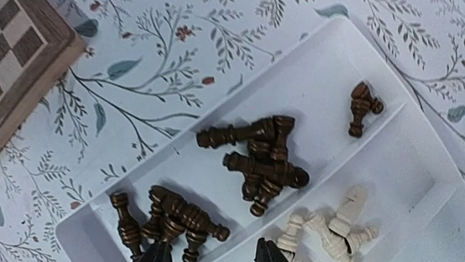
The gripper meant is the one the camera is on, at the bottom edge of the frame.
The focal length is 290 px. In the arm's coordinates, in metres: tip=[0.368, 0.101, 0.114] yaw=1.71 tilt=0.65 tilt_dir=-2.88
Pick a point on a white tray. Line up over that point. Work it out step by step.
White tray: pixel (400, 159)
Where the gripper would land: (224, 210)
Error right in the image ≈ 0.142 m
Error up in the image ≈ 0.027 m
Image right, in the arm's axes = (cos(yaw), sin(yaw)) = (cos(1.71), sin(1.71)) = (-0.139, 0.990)
Image up, in the arm's axes = (-sin(yaw), cos(yaw)) = (-0.990, -0.139)
Move = error right · image right + error up · image up = 0.142 · (-0.139, 0.990) + 0.027 · (-0.990, -0.139) = (-0.046, 0.137) m
New position = tip + move = (0.368, 0.101) + (-0.046, 0.137) = (0.322, 0.238) m
Distance to move = √((-0.046)² + 0.137²) = 0.145 m
Lined up to begin with (within 0.02 m)? 0.145 ≥ 0.02, so no
